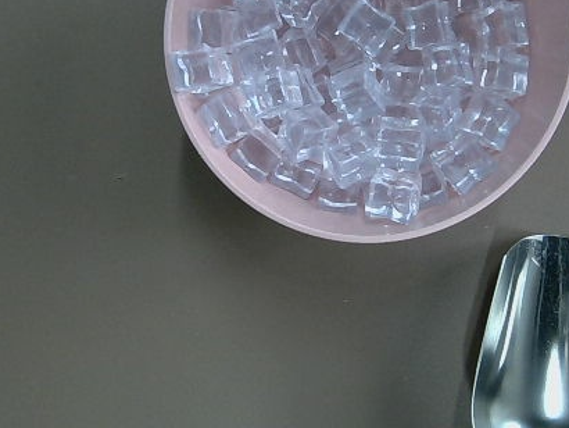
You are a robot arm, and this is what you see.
closer to camera: the point at [310, 196] or the point at [95, 6]? Use a full sentence. Answer: In the comparison between the point at [310, 196] and the point at [95, 6], the closer to the camera is the point at [310, 196].
distance from camera to the point at [272, 256]? I need it in centimetres. Round it. Use a full sentence. Answer: The image puts the point at [272, 256] at a depth of 41 centimeters.
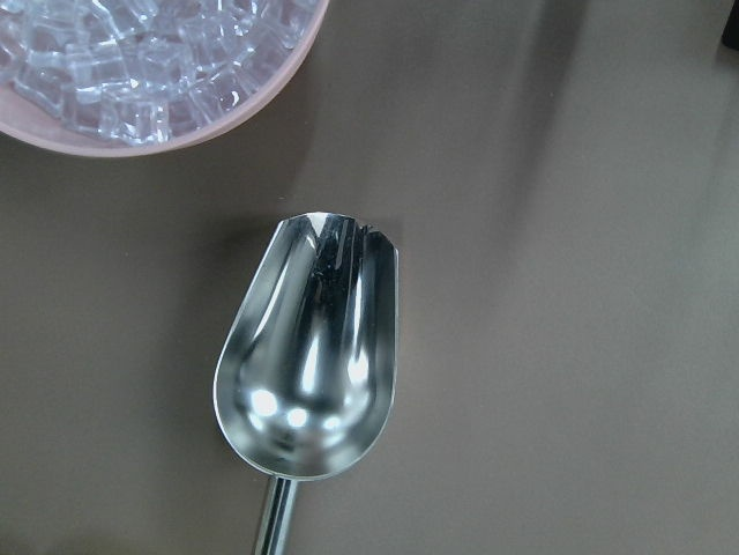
closer to camera: the point at [140, 90] or the point at [345, 206]? Use a full sentence. Answer: In the comparison between the point at [140, 90] and the point at [345, 206], the closer to the camera is the point at [140, 90].
distance from camera to the point at [37, 495]? I need it in centimetres. Round it. Use a full sentence. Answer: The image puts the point at [37, 495] at a depth of 33 centimeters.
